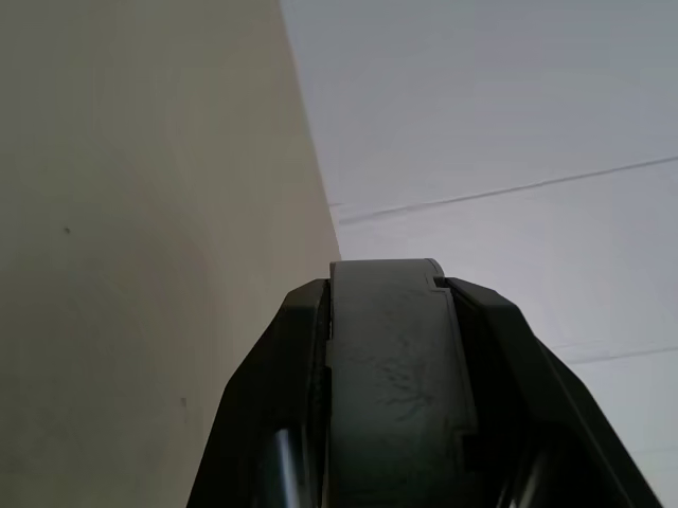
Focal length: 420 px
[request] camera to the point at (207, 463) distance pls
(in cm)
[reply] 5.6 centimetres
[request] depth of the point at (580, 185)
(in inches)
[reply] 23.2 inches
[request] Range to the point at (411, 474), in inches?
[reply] 2.4 inches
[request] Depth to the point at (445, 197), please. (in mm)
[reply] 613 millimetres
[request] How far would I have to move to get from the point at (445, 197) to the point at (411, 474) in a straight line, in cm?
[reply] 58.3 centimetres
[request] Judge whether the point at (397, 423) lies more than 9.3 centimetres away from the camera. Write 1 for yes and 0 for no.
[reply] 0
